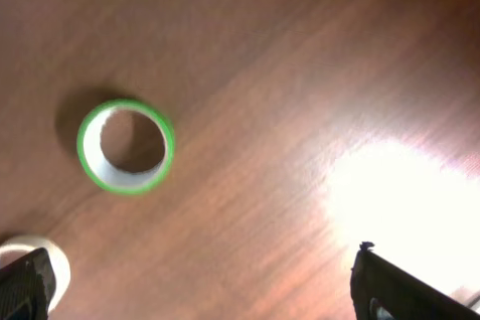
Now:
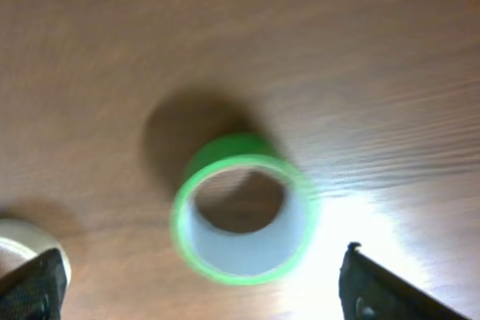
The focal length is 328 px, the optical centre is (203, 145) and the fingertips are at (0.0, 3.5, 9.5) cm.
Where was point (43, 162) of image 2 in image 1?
[10, 188]
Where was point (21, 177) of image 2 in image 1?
[2, 205]
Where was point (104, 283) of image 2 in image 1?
[90, 251]
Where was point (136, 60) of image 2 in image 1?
[28, 95]
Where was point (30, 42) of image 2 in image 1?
out of view
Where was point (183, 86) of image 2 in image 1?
[63, 94]
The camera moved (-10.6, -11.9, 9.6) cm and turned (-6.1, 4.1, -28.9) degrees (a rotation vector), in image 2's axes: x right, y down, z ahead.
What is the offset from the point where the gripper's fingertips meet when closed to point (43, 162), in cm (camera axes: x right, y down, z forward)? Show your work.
Same point in image 1: (10, 188)
Lens distortion: small
Corrected for the turn = (10, 188) rotated by (6.1, -4.1, 28.9) degrees = (-12, 46)
Shift in y = 46 - 162 = -116 px
Pixels from centre = 46 - 145 = -99 px
Depth = (focal length · move down - pixels from centre · move ahead) / shift = (328 · (-11.9) - (-99) · 9.6) / (-116) = (-3903.2 - (-950.4)) / (-116) = -2952.8 / (-116) = 25.5 cm
Right of the camera = (x - centre x) · depth / focal length = (43 - 203) · 25.5 / 328 = -12.4 cm
Down from the camera = (y - centre y) · depth / focal length = (162 - 145) · 25.5 / 328 = 1.3 cm
Offset = (right, down, depth) - fingertips = (-12.4, 1.3, 25.5) - (0.0, 3.5, 9.5) = (-12.4, -2.2, 16.0) cm
Between the fingers? no
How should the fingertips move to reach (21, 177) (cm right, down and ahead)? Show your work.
Same point in image 1: (2, 205)
Lens distortion: small
Corrected for the turn = (2, 205) rotated by (6.1, -4.1, 28.9) degrees = (-27, 58)
Shift in y = 58 - 177 = -119 px
Pixels from centre = 58 - 145 = -87 px
Depth = (focal length · move down - pixels from centre · move ahead) / shift = (328 · (-11.9) - (-87) · 9.6) / (-119) = (-3903.2 - (-835.2)) / (-119) = -3068 / (-119) = 25.8 cm
Right of the camera = (x - centre x) · depth / focal length = (21 - 203) · 25.8 / 328 = -14.3 cm
Down from the camera = (y - centre y) · depth / focal length = (177 - 145) · 25.8 / 328 = 2.5 cm
Offset = (right, down, depth) - fingertips = (-14.3, 2.5, 25.8) - (0.0, 3.5, 9.5) = (-14.3, -1.0, 16.3) cm
Between the fingers? no
